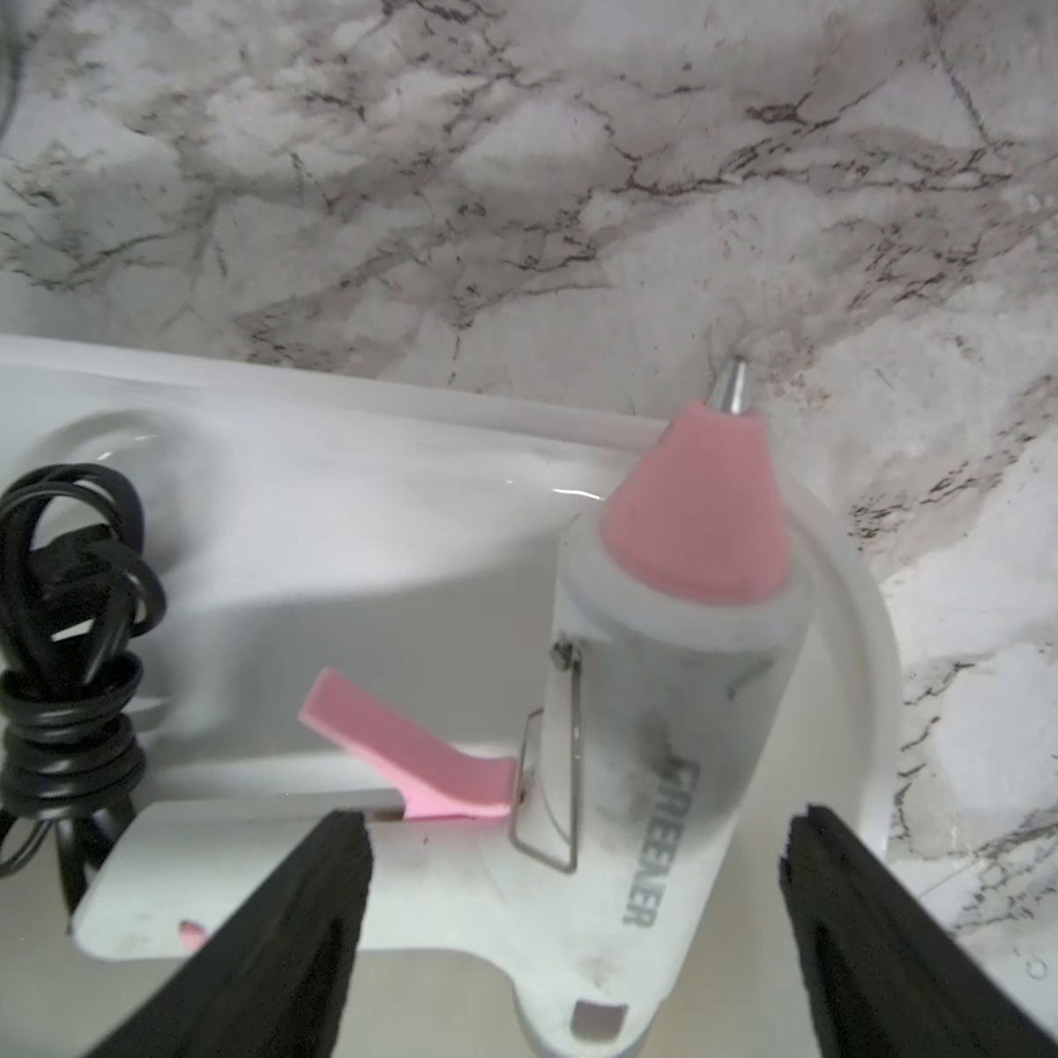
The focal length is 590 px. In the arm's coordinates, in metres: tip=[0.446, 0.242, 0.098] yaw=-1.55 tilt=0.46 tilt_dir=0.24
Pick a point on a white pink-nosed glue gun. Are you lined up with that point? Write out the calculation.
White pink-nosed glue gun: at (549, 861)
Going straight down, the gripper lands at: (586, 825)
Gap right in the picture: about -0.008 m
Gap up in the picture: about -0.011 m
Picture right, in the arm's axes = (cos(yaw), sin(yaw)) = (cos(-1.55), sin(-1.55)) = (0.021, -1.000)
Picture up, in the arm's axes = (-sin(yaw), cos(yaw)) = (1.000, 0.021)
Move = gap right * picture right + gap up * picture up = -0.008 * (0.021, -1.000) + (-0.011) * (1.000, 0.021) = (-0.011, 0.008) m
Target = tip + move = (0.446, 0.242) + (-0.011, 0.008) = (0.435, 0.250) m
Length of the move = sqrt((-0.011)^2 + 0.008^2) = 0.014 m
Lined up (within 0.02 m)? 0.014 < 0.02, so yes
